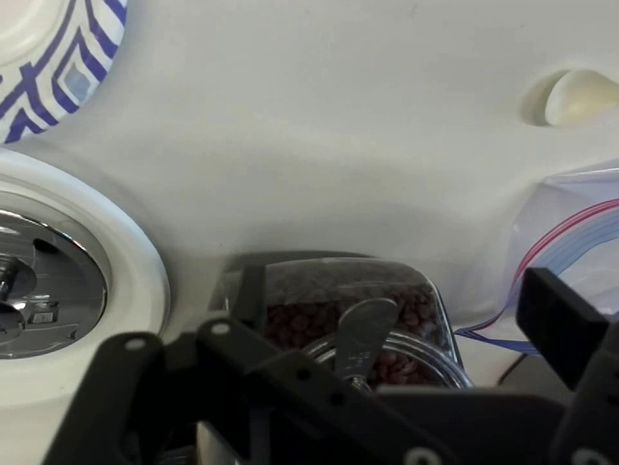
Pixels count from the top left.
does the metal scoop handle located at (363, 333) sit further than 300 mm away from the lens No.
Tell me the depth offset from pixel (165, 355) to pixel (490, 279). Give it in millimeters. 285
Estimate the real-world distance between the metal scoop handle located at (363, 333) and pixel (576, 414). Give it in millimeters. 147
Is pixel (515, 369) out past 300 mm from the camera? Yes.
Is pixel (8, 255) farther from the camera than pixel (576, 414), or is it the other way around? pixel (8, 255)
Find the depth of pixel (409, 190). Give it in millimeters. 321
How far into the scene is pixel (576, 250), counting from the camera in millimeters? 302
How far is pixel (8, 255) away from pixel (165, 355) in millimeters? 218
